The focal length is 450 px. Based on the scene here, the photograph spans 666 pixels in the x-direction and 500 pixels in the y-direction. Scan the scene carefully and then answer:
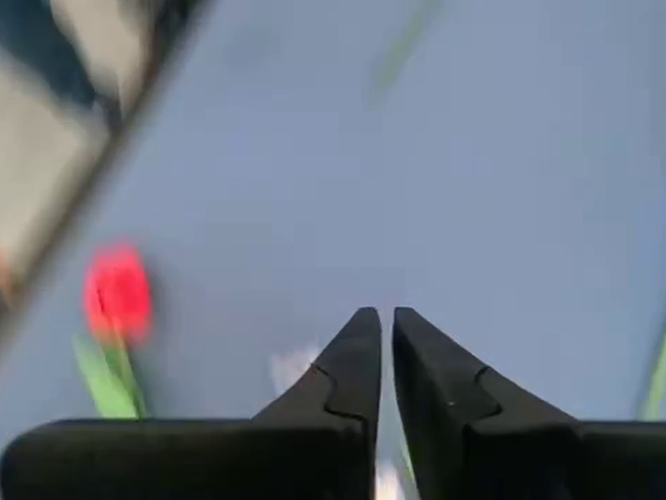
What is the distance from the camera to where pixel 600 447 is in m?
0.03

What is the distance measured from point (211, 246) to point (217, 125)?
3.04 inches

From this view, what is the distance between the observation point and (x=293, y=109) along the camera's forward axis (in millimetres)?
284

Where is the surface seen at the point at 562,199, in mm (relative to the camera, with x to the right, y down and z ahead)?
(140, -31, 268)

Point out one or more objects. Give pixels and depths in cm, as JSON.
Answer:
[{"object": "red bud", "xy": [121, 290], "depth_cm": 27.3}]

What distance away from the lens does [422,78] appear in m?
0.28

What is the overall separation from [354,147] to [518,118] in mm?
103

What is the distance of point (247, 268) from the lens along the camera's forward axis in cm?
28.0

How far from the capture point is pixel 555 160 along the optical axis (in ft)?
0.88

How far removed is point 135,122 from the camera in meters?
0.29

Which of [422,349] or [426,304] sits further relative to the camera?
[426,304]

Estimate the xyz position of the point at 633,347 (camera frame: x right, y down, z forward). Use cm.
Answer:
(17.9, 5.8, 25.9)

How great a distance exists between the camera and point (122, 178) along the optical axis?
0.950ft

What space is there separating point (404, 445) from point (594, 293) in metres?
0.15

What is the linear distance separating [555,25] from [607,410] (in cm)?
23.7

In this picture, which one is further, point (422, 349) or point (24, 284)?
point (24, 284)

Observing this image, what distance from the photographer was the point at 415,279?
0.891 feet

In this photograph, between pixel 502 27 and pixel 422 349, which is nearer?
pixel 422 349
